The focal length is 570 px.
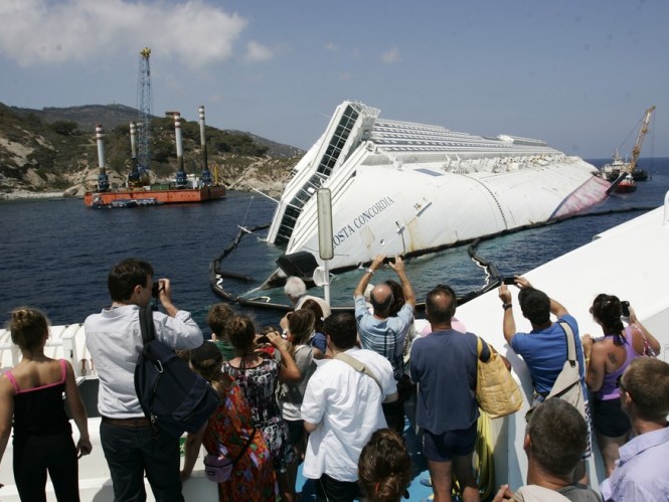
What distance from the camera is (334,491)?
4139mm

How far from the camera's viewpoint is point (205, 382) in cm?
370

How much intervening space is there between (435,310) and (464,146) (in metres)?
55.8

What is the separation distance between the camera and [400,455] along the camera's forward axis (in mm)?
3122

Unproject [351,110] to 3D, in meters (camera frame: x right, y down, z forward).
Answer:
(1.10, -9.12, 37.21)

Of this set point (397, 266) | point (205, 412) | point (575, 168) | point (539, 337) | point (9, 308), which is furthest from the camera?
point (575, 168)

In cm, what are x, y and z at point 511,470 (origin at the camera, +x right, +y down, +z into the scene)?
(146, 181, 478)

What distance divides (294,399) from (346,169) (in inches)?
1127

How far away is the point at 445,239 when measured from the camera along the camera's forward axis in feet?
108

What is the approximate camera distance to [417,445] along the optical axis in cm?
598

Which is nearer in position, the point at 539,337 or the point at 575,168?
the point at 539,337

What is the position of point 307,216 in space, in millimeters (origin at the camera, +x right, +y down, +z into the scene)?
(-1447, -1817, 30407)

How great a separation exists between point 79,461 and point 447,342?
9.98 ft

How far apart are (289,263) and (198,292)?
20.4ft

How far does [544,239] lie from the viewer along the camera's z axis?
1493 inches

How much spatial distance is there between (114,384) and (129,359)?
21 centimetres

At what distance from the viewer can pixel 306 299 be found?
5920mm

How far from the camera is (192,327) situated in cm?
383

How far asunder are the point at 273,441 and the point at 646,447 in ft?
8.26

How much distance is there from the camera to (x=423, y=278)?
26623 millimetres

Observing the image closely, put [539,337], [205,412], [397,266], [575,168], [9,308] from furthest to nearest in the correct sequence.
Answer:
[575,168]
[9,308]
[397,266]
[539,337]
[205,412]

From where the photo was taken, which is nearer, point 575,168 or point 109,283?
point 109,283
